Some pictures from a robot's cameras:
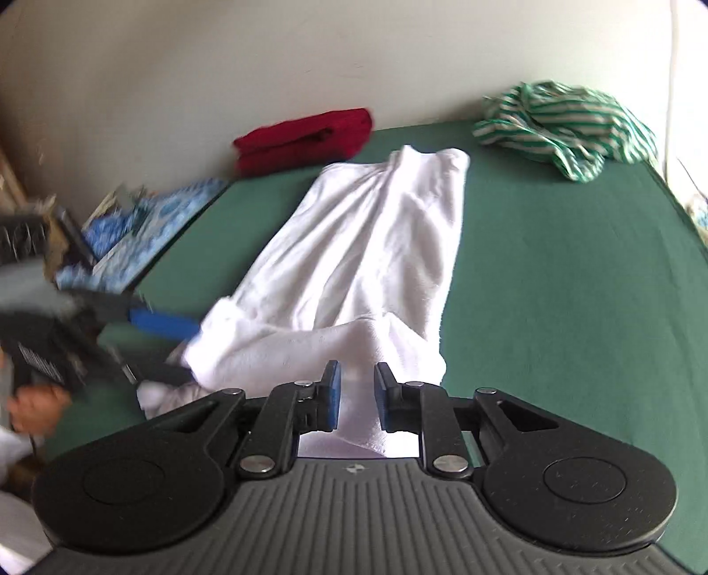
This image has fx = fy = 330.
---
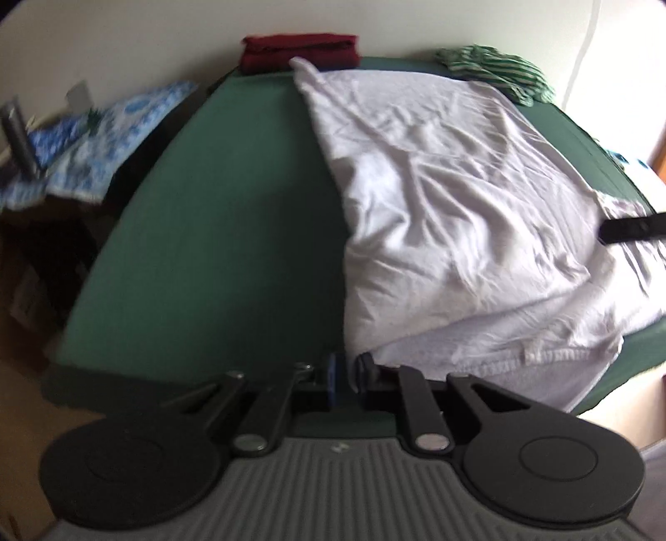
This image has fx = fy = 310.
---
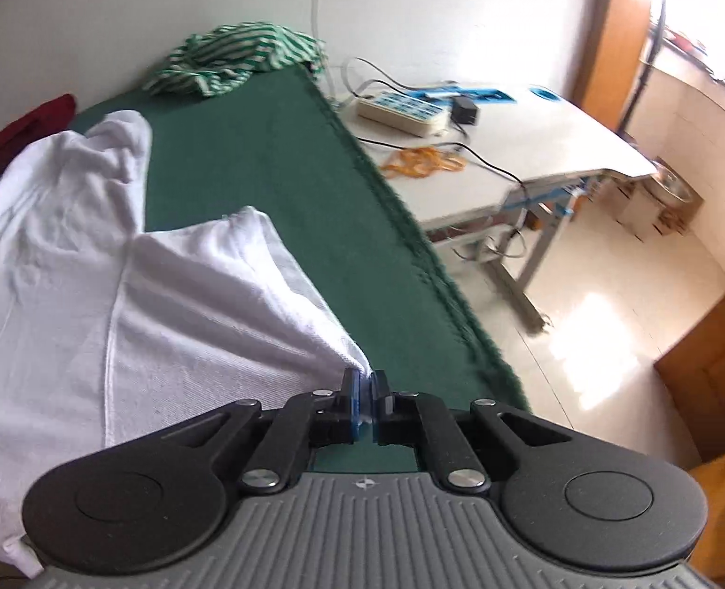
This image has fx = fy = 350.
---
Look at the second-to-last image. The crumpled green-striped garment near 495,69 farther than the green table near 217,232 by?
~27.6 cm
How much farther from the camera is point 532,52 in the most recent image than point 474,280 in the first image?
49.5 cm
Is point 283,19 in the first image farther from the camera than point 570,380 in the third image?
No
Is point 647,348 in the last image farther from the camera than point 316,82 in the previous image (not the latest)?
Yes
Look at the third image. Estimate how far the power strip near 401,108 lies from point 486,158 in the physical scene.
~17.9 cm
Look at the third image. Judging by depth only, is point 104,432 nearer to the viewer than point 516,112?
Yes
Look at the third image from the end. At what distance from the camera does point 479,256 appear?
~28.5 cm
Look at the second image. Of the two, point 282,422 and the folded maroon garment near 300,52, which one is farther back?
The folded maroon garment near 300,52
